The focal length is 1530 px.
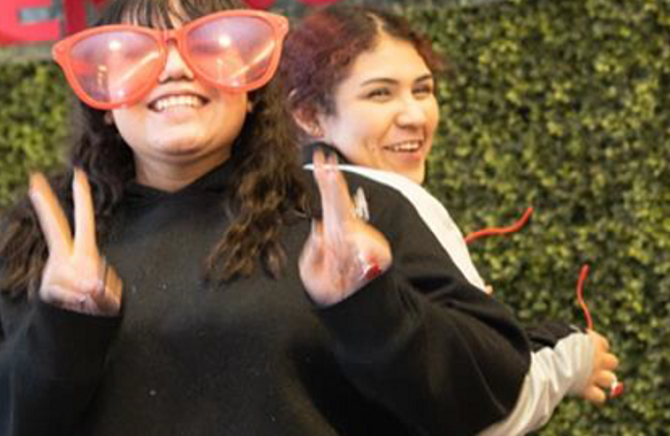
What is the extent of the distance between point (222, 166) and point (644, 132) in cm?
200

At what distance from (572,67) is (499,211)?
38 cm

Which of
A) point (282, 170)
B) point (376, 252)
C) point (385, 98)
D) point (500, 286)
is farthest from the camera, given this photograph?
point (500, 286)

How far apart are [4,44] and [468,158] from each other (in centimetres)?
131

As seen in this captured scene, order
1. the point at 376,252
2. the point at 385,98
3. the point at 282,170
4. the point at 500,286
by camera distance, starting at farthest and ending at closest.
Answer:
the point at 500,286 → the point at 385,98 → the point at 282,170 → the point at 376,252

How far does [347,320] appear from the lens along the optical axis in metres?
1.52

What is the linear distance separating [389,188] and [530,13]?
6.35 feet

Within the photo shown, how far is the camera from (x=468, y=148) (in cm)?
371

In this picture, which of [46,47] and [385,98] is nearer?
[385,98]

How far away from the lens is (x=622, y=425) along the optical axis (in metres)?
3.60

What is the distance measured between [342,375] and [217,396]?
143mm

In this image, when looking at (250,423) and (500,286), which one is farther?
(500,286)

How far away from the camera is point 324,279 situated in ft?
4.99

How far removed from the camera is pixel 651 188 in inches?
141

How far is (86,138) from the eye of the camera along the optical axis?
1.84m

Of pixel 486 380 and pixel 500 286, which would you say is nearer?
pixel 486 380

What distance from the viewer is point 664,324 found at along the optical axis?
357cm

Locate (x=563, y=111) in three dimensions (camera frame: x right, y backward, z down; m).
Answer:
(0.54, -3.67, -0.25)

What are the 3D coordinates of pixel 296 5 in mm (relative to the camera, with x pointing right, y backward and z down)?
(-97, -3876, -538)

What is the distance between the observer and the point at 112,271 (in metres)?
1.56

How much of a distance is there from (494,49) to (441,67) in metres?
1.09

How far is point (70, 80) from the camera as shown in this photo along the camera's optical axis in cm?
175

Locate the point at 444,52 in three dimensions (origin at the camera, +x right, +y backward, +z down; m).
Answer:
(0.26, -3.73, -0.40)
